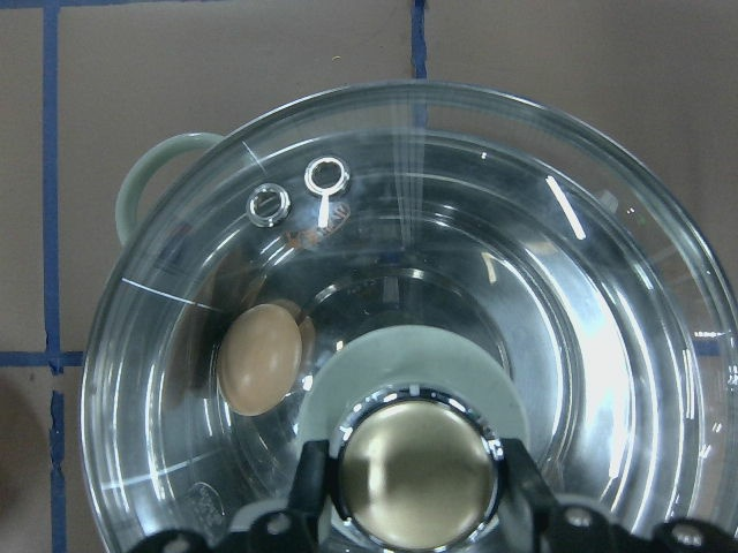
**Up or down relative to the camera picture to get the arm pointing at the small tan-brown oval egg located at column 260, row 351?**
Pointing the TCP at the small tan-brown oval egg located at column 260, row 351 means moving it in the image up.

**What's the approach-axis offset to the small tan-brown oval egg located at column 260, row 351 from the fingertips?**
The fingertips would come level with the small tan-brown oval egg located at column 260, row 351 after a forward move of 10.9 cm.

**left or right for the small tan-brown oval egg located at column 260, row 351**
To center on the small tan-brown oval egg located at column 260, row 351, the arm must translate left.

